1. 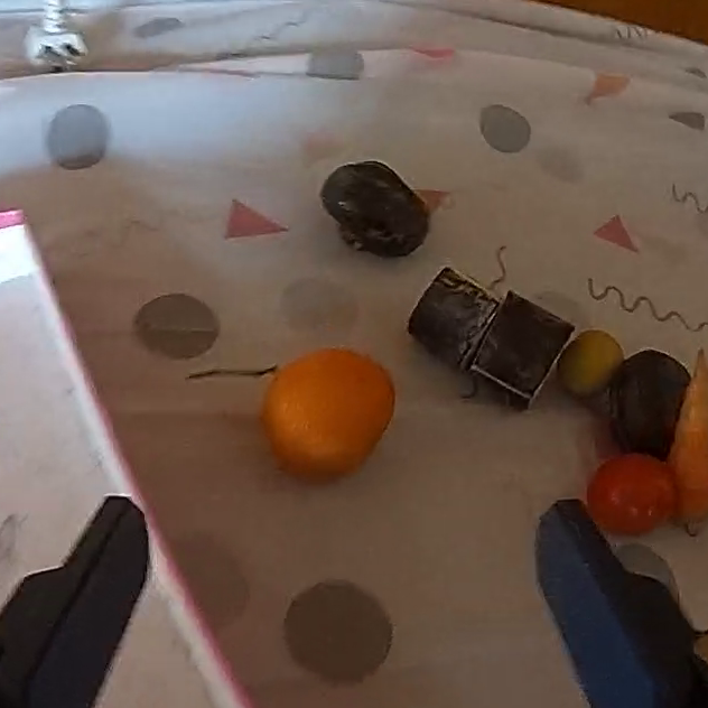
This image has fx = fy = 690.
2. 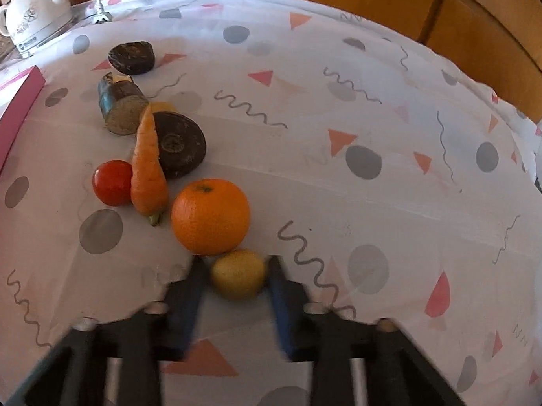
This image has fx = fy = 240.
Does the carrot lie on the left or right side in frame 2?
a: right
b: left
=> b
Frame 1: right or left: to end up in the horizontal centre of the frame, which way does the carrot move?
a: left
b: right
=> a
